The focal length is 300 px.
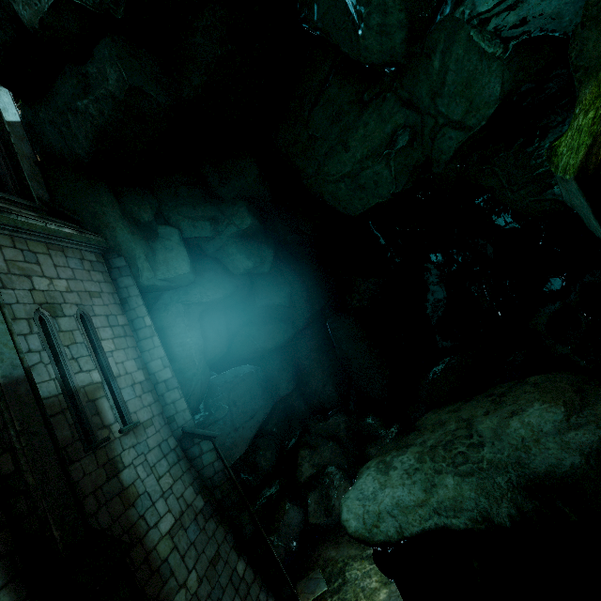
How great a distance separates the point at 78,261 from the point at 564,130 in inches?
442

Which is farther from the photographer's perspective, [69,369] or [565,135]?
[69,369]

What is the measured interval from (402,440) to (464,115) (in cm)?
757

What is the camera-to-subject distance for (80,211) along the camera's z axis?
28.9ft

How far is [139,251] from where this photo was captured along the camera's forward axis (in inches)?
360

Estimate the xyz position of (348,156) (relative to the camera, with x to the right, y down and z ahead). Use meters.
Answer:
(1.30, -3.88, 8.09)

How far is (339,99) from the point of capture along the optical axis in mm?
7598

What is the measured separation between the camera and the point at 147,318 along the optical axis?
8.91 metres

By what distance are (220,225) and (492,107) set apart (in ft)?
27.2

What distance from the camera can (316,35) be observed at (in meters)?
7.08

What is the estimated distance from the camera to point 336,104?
25.3 ft

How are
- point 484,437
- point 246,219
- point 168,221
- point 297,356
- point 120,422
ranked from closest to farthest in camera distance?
1. point 484,437
2. point 120,422
3. point 168,221
4. point 246,219
5. point 297,356

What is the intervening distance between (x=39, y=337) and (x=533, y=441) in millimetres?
9810

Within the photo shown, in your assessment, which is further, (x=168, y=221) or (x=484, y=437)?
(x=168, y=221)

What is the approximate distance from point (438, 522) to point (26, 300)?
9147 mm

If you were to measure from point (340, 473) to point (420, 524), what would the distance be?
10574 millimetres

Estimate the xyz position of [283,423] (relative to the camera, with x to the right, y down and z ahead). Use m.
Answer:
(-0.94, 6.68, 16.25)

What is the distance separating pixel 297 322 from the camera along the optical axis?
1574 centimetres

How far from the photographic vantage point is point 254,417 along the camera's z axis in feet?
46.1

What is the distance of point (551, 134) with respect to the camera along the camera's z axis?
224 inches

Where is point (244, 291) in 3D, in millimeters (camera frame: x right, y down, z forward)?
(-2594, -414, 13953)

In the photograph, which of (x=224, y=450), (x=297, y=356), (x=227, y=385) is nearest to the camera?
(x=224, y=450)

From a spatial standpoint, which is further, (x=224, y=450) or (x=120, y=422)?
(x=224, y=450)
